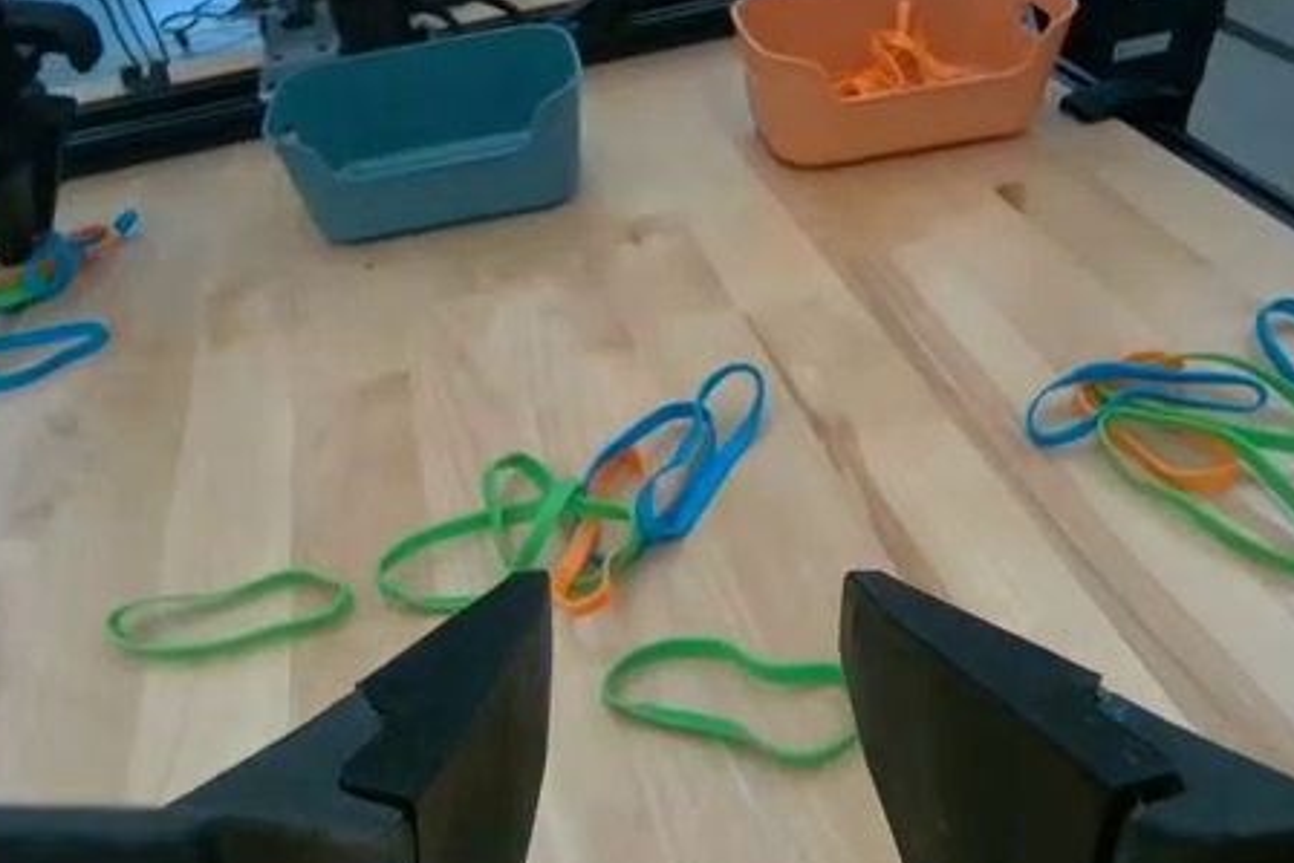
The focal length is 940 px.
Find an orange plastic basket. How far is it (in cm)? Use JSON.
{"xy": [992, 12], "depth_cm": 49.3}
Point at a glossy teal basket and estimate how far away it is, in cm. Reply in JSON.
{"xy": [426, 128], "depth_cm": 51.7}
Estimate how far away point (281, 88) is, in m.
0.48
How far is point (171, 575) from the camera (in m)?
0.32
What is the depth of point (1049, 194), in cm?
42.9
